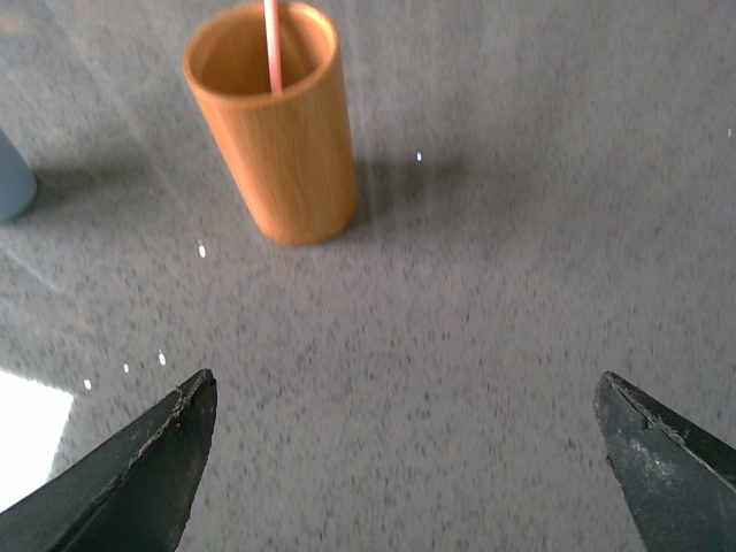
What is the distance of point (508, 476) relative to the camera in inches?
9.94

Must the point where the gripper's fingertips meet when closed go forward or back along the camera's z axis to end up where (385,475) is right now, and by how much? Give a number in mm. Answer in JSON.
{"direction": "forward", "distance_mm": 155}

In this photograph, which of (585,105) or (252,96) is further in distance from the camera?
(585,105)

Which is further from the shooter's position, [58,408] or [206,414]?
[58,408]

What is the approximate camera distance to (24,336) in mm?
304

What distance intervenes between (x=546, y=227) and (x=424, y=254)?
0.090 m

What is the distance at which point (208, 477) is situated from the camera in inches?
10.19

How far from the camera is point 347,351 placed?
29.0cm

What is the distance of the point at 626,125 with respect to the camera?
1.197ft

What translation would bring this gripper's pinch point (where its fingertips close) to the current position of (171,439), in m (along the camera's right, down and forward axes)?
(-0.042, 0.005, -0.022)

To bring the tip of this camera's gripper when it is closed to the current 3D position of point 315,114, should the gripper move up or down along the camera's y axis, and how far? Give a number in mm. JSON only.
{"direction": "up", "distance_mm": 107}

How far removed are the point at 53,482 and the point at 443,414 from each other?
229 millimetres

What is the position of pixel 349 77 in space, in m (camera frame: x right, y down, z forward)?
(-0.017, -0.180, 0.404)

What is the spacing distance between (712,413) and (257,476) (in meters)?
0.265

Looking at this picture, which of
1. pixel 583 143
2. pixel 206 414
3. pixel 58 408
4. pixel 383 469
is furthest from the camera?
pixel 583 143

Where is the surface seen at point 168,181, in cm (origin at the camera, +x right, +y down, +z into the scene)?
(-15.8, -7.9, 36.1)

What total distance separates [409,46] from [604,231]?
24.2cm

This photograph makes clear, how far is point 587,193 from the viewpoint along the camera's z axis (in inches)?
13.28

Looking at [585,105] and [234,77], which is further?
[585,105]

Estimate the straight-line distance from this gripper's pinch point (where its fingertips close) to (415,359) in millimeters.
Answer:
188

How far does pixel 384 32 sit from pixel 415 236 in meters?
0.228

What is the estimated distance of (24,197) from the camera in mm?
350

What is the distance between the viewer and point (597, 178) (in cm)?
34.3

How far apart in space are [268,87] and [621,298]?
0.867ft

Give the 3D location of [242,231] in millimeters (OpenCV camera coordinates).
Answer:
(-92, -36, 336)

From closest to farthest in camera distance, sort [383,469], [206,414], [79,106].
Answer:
[206,414], [383,469], [79,106]

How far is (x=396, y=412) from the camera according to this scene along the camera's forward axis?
27.1cm
